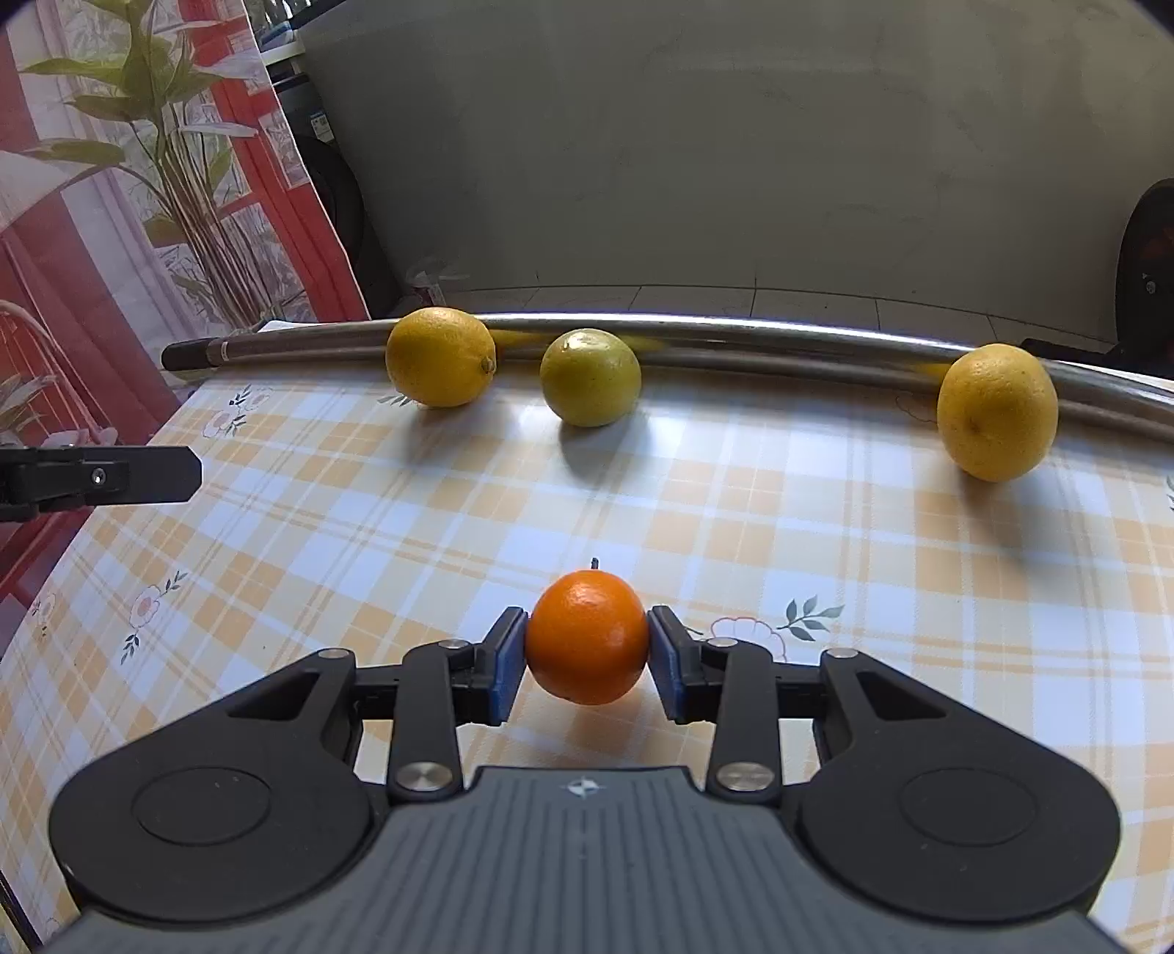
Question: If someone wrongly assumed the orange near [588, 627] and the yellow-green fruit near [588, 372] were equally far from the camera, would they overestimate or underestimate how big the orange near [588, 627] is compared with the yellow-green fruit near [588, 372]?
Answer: overestimate

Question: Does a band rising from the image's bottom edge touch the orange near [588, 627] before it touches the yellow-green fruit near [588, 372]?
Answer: yes

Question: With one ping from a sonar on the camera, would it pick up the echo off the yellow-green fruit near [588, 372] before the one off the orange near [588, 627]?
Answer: no

